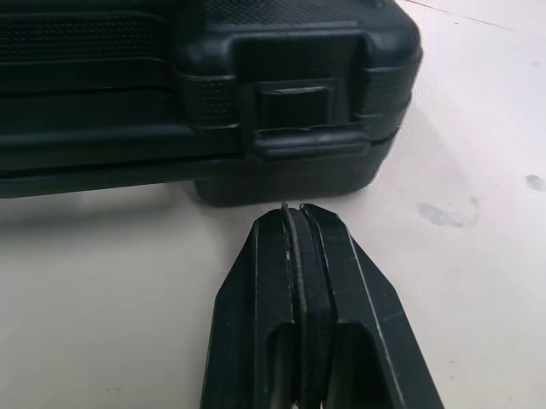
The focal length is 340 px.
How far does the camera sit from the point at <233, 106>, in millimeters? It's 77 mm away.
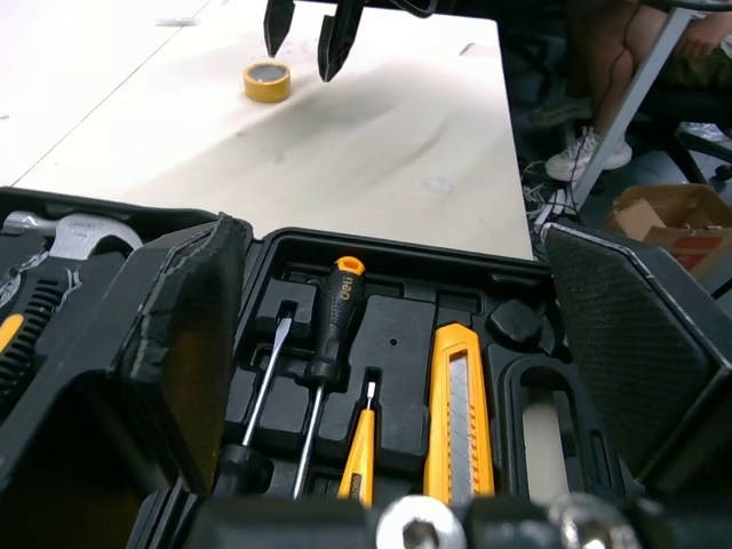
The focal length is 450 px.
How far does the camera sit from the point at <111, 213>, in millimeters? It's 279 mm away.
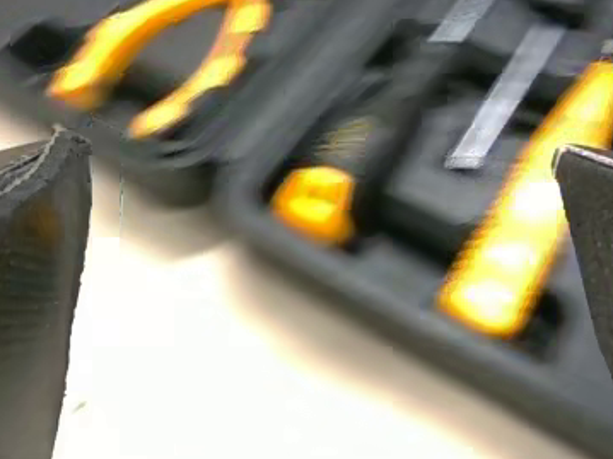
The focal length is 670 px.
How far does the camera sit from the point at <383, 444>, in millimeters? It's 181 mm away.
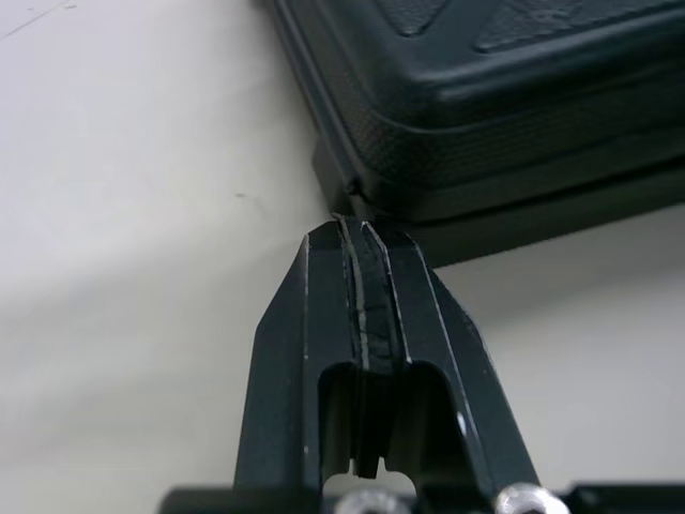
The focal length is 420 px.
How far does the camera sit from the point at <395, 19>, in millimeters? It's 76 mm away.
